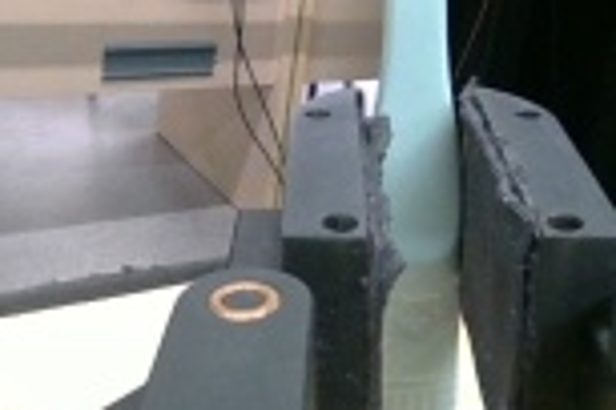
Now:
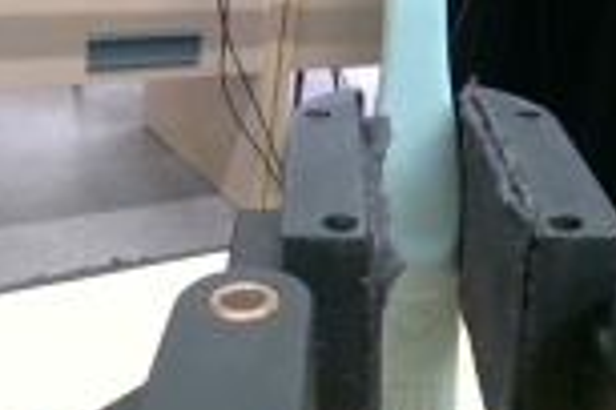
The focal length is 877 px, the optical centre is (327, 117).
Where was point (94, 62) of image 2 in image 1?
[109, 71]
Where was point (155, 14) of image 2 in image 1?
[170, 25]
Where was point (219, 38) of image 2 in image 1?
[233, 49]
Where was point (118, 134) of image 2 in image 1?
[132, 142]
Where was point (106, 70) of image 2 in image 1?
[121, 79]
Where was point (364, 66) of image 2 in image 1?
[376, 79]
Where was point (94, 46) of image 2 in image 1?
[110, 56]
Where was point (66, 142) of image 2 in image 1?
[79, 149]
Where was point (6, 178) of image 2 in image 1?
[19, 184]
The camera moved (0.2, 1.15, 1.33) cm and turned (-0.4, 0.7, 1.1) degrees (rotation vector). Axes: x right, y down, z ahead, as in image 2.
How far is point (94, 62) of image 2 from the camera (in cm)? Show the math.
Match in image 1: (109, 71)
Lens distortion: small
With the camera's turn undone = (109, 71) rotated by (0.4, -0.7, -1.1) degrees = (97, 69)
Disparity in y = 69 - 62 = 7 px, too small to triangulate
Depth ≈ 150.9 cm
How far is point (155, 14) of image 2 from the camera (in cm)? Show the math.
Match in image 1: (170, 25)
Lens distortion: small
With the camera's turn undone = (170, 25) rotated by (0.4, -0.7, -1.1) degrees = (157, 22)
Disparity in y = 22 - 14 = 8 px, too small to triangulate
Depth ≈ 153.2 cm
